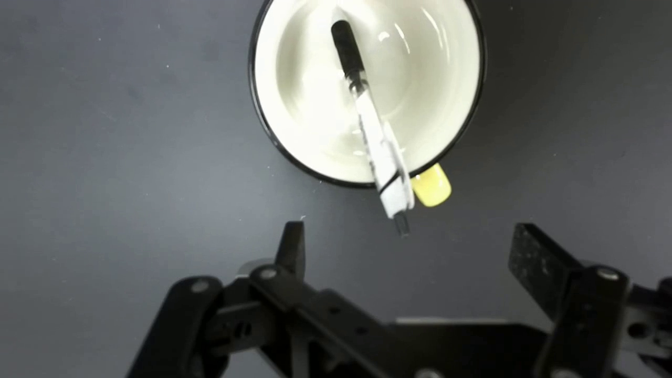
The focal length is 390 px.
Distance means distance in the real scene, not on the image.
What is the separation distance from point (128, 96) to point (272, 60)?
12.7 cm

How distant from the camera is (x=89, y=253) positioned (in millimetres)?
270

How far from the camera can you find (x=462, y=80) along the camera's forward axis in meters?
0.163

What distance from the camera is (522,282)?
0.151m

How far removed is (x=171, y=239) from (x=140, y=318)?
0.241 feet

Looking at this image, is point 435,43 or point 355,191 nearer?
point 435,43

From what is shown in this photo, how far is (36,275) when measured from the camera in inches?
10.79

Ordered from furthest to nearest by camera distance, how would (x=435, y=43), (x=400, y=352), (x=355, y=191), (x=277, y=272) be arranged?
(x=355, y=191) > (x=435, y=43) > (x=277, y=272) > (x=400, y=352)

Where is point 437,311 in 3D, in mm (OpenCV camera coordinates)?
(78, 94, 301)

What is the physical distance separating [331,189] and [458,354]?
0.184 metres

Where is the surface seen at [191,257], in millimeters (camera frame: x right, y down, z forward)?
(-104, 48, 275)

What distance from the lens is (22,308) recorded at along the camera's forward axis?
282 mm

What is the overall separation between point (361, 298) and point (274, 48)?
0.200 m

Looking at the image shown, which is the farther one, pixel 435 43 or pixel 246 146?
pixel 246 146

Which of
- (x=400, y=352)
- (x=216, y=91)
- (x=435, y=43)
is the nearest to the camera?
(x=400, y=352)

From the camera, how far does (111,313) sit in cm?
28.7

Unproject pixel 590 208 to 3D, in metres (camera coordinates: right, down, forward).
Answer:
(0.182, 0.013, 0.278)

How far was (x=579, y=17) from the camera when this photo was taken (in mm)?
235

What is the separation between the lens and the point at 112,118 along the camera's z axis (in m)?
0.240

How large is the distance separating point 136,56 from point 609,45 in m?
0.290

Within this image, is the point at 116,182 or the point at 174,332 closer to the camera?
the point at 174,332

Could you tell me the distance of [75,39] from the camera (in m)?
0.225

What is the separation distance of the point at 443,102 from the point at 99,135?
21.0 cm
